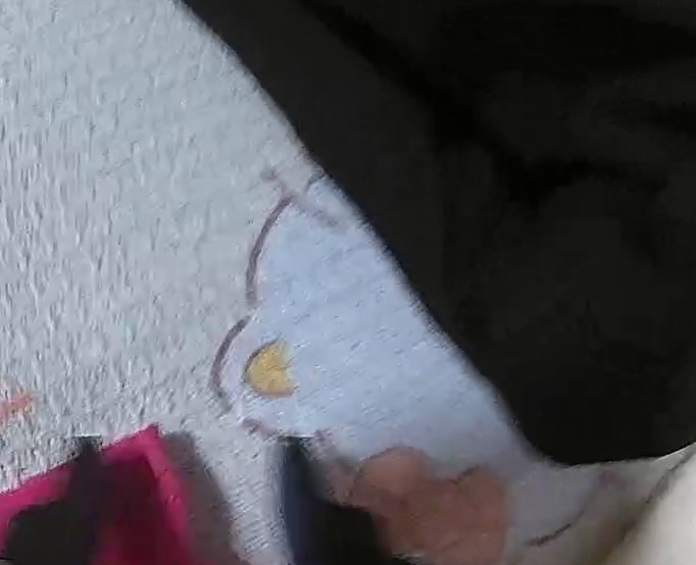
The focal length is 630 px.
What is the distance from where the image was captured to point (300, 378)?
163 mm

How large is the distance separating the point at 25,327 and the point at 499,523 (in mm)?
139

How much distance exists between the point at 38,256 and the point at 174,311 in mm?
39

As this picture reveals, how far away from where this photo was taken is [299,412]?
159 millimetres

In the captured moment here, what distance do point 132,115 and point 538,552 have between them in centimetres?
17.6

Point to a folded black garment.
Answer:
(552, 91)

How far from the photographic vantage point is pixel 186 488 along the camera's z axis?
0.470ft

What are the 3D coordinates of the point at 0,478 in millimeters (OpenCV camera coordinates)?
(-81, 48, 129)

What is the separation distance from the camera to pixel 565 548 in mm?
169

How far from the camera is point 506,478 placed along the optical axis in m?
0.170

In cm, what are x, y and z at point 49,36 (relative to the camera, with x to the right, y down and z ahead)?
(-9.2, -8.1, 17.4)

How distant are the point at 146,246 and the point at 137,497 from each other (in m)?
0.067

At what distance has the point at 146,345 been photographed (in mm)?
152

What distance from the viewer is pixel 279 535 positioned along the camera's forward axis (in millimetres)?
146

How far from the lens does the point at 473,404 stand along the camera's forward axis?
0.573ft
